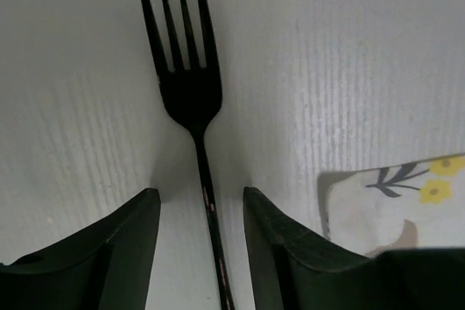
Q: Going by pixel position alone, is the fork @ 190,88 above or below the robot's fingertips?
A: In the photo, the fork @ 190,88 is above the robot's fingertips.
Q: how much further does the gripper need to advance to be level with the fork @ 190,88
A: 20 mm from the fingertips.
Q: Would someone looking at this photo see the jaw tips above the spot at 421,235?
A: Yes.
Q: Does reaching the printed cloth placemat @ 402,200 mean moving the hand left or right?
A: The printed cloth placemat @ 402,200? right.
